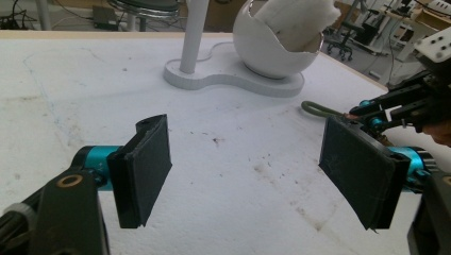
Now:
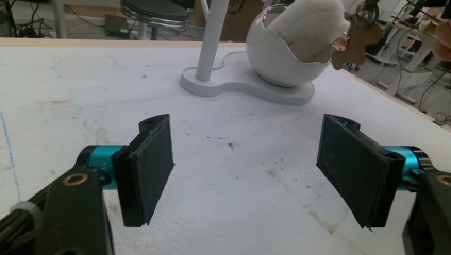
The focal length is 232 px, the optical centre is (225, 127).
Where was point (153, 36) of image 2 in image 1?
[142, 28]
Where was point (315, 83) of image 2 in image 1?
[305, 74]
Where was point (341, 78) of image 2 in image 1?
[333, 68]
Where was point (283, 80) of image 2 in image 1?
[271, 71]
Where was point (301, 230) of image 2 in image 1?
[287, 228]
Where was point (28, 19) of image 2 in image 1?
[9, 11]
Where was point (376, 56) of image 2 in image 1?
[368, 46]
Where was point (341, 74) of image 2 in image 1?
[333, 65]
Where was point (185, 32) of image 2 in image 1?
[176, 23]
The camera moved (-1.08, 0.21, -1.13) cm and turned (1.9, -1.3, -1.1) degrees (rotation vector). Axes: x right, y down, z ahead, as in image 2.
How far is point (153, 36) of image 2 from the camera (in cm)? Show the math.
In image 1: (142, 28)
Lens distortion: small
Without the rotation = (142, 28) rotated by (-1.9, 1.3, 1.1) degrees = (151, 36)
Parallax in x = 151 - 153 = -2 px, too small to triangulate
Estimated depth: about 120.1 cm
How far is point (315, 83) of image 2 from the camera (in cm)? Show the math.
In image 1: (305, 74)
Lens distortion: small
Without the rotation = (305, 74) rotated by (-1.9, 1.3, 1.1) degrees = (311, 83)
Parallax in x = 311 - 315 = -4 px, too small to triangulate
Estimated depth: about 48.5 cm
